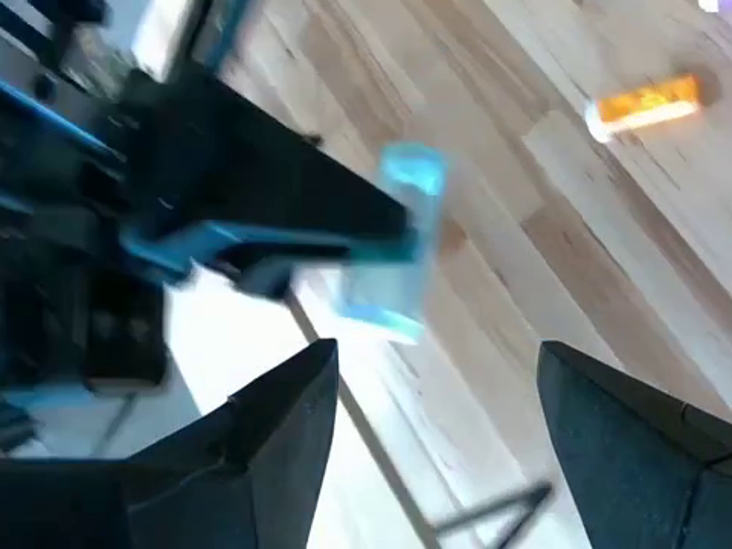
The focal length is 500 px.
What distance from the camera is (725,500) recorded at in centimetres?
5.3

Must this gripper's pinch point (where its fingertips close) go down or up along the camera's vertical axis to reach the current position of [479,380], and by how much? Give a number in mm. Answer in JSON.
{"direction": "down", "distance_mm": 76}

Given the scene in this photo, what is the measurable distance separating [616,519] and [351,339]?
480 millimetres

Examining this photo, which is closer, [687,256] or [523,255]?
[687,256]

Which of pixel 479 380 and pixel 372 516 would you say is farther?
pixel 372 516

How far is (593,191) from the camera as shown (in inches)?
13.62

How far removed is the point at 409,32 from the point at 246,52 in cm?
24.4

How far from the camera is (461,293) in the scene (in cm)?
44.1

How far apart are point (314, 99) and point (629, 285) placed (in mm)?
361

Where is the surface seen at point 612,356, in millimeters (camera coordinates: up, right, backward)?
(-61, 185, -356)

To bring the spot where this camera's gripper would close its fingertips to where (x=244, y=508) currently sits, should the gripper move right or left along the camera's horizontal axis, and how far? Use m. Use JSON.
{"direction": "left", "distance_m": 0.032}

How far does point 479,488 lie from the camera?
0.463 metres

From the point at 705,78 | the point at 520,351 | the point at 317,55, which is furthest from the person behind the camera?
the point at 317,55

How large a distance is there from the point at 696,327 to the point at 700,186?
93mm

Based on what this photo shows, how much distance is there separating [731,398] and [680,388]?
0.030 meters

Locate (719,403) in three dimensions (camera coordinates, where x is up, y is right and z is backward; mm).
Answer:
(-87, 238, -312)

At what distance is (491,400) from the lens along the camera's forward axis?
437mm

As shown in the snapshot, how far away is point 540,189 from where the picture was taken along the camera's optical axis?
0.374 metres

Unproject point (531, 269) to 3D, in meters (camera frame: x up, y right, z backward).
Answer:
(0.004, 0.134, -0.390)

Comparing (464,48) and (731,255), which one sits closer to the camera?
(731,255)

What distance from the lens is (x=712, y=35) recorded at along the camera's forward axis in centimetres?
28.2

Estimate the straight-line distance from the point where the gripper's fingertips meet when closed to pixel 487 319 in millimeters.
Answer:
331

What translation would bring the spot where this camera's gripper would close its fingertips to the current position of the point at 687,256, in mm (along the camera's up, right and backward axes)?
(32, 195, -203)

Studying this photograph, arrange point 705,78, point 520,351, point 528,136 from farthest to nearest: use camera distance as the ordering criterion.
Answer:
point 520,351
point 528,136
point 705,78

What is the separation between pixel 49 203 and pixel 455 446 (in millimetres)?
421

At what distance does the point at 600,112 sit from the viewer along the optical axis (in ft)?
1.033

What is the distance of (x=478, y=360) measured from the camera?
0.440 metres
